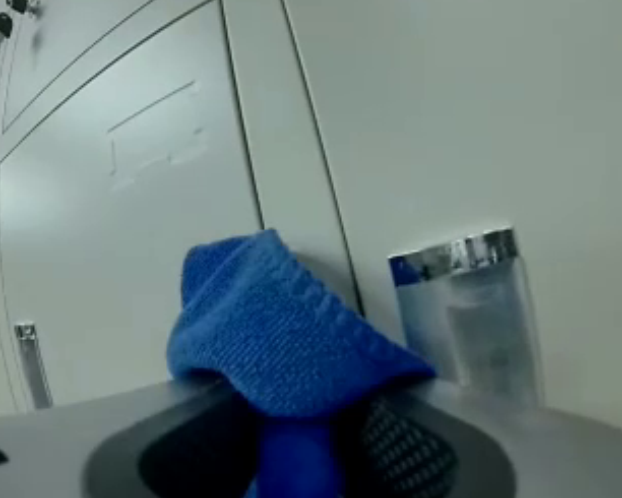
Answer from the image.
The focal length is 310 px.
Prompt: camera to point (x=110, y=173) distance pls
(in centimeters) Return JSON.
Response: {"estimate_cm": 14.9}

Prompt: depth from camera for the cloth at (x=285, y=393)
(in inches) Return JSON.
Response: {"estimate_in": 3.3}

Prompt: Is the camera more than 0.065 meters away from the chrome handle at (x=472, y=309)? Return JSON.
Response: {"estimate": true}

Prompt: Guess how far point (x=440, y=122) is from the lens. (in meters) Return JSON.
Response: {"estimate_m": 0.099}

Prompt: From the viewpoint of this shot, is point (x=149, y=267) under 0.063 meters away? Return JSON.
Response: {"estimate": false}

